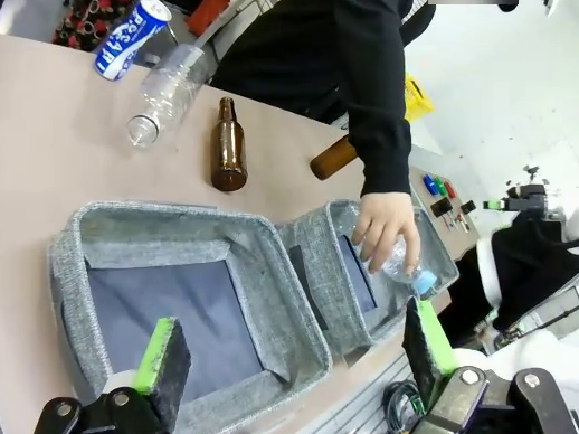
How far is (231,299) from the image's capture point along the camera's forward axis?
50.7cm

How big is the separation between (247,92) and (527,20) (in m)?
3.077

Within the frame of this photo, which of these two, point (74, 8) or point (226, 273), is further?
point (74, 8)

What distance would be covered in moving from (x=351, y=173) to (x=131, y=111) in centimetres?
63.2

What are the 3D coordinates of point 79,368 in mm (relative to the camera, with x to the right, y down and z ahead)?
(-178, 130, 297)

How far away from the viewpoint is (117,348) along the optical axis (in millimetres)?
357

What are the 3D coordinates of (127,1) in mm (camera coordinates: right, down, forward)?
(-604, -810, 1292)

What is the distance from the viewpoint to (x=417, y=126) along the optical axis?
102.42 inches

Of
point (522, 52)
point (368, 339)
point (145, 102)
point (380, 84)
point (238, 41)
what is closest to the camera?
point (145, 102)

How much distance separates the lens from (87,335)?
0.277 meters

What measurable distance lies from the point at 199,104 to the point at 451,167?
3.140 metres

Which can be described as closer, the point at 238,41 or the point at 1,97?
the point at 1,97

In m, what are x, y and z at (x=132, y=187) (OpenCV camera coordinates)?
(-0.196, -0.037, 0.480)

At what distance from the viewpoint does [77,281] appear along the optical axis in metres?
0.283

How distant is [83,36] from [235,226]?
1361 millimetres

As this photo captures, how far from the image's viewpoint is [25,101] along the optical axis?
15.86 inches

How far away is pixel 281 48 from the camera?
88.8cm

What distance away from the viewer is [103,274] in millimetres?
382

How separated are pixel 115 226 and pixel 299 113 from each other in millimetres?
728

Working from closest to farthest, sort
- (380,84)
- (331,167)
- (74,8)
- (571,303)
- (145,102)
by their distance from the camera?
(145,102)
(380,84)
(331,167)
(74,8)
(571,303)

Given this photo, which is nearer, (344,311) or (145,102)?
(145,102)

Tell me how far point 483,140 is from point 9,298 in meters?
3.574

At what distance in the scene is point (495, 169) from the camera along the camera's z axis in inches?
124.81
